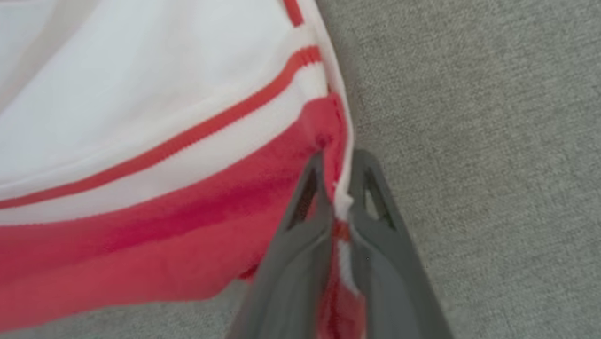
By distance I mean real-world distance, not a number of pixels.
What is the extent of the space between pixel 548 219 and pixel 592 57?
47 millimetres

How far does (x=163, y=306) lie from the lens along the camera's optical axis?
0.460 ft

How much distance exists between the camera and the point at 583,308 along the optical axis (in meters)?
0.112

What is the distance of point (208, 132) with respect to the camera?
0.128 m

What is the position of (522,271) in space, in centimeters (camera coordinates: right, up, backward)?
(6.2, -2.8, -11.5)

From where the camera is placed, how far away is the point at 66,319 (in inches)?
5.79

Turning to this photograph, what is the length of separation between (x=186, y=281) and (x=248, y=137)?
0.048 metres

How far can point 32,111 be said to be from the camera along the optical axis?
13.6 cm

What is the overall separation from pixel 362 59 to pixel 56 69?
0.295 ft

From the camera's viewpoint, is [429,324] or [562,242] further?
[562,242]

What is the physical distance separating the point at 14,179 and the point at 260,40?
0.084m

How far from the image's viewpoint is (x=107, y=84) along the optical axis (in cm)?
13.0

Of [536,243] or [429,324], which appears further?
[536,243]

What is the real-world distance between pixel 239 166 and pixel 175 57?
1.42 inches

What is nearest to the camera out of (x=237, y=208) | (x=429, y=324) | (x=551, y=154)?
(x=429, y=324)

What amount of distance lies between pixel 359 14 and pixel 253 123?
4.4cm

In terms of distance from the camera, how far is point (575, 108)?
0.110m

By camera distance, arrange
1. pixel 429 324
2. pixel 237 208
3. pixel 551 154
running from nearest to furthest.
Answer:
1. pixel 429 324
2. pixel 551 154
3. pixel 237 208

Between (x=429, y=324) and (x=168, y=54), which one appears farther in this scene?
(x=168, y=54)

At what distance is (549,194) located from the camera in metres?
0.112

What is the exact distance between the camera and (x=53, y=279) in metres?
0.146

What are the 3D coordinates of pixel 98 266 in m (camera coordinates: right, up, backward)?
(-0.061, -0.029, -0.142)

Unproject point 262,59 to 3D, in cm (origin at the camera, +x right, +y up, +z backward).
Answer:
(-1.0, 3.2, -12.4)
